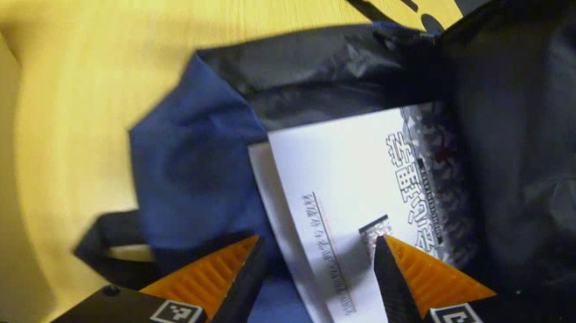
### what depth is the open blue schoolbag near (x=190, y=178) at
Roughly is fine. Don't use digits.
Six inches

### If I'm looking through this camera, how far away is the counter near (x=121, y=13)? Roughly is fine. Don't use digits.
Seven inches

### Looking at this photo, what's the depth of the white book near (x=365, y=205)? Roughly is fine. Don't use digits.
Six inches

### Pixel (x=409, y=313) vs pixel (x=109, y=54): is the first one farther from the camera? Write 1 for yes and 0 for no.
0

